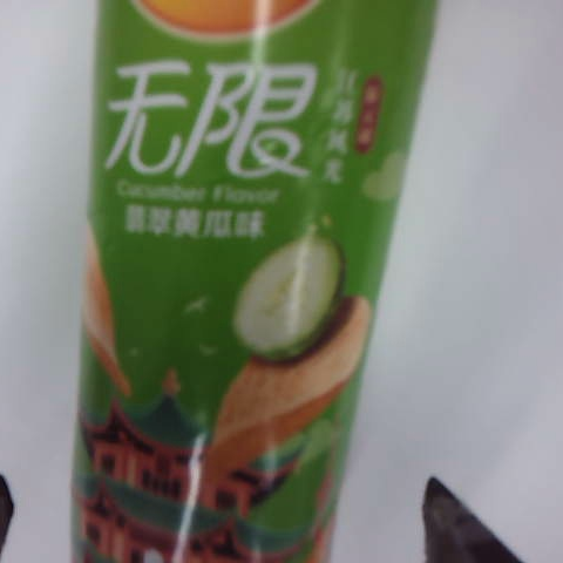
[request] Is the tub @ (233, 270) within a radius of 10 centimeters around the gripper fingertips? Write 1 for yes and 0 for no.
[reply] 1
